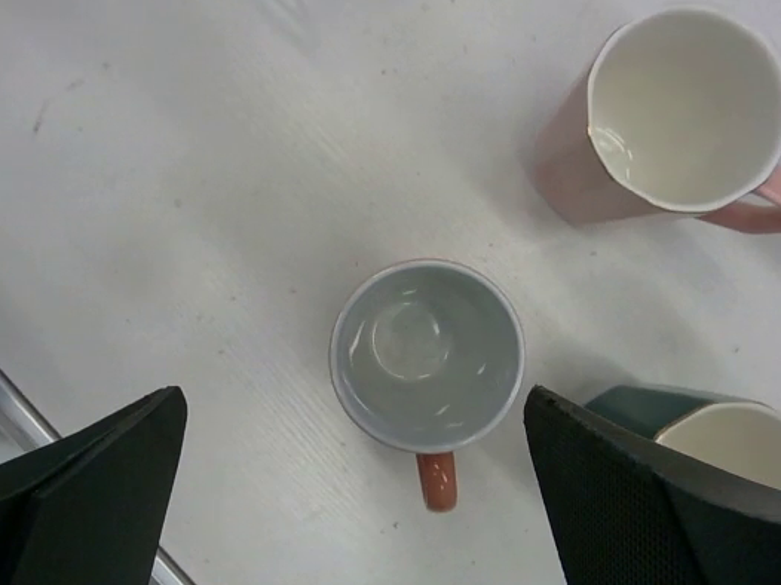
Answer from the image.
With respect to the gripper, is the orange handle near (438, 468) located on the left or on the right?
Right!
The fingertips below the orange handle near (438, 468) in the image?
No.
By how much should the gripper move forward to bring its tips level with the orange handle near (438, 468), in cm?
Approx. 3.7cm.
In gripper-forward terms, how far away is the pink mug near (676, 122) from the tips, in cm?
Still 15.7cm.
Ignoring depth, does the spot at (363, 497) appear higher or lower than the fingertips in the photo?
The spot at (363, 497) is lower in the photo.
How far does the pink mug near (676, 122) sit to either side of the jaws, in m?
Approximately 0.148m right.
